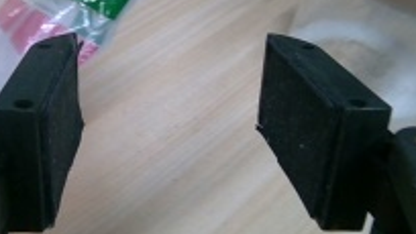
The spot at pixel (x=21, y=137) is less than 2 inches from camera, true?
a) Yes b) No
b)
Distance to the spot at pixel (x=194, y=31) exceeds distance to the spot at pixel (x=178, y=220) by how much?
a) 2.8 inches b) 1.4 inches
a)
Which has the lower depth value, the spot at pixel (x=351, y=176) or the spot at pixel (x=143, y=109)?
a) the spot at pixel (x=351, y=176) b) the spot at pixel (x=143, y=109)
a)
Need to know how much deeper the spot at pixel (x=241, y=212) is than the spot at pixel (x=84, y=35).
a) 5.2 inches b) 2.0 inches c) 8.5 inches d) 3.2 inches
b)
